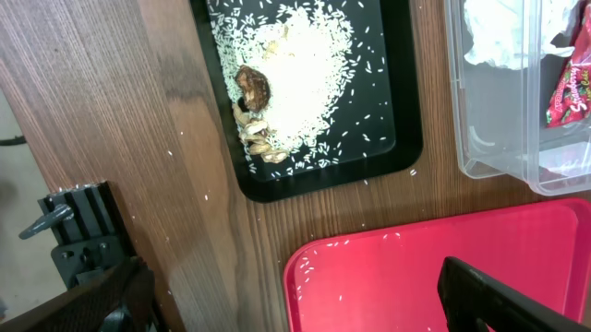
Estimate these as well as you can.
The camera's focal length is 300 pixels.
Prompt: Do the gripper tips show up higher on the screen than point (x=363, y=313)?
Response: yes

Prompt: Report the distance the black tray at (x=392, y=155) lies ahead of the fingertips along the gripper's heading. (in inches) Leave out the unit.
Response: 9.4

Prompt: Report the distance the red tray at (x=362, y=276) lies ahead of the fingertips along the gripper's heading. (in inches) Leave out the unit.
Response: 8.2

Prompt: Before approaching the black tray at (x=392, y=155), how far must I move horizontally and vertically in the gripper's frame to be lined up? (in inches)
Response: right: 4.3, down: 2.6

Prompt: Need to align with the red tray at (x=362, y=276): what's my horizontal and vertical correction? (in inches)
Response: right: 3.3, down: 8.6

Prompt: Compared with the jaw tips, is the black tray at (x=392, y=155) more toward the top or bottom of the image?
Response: top

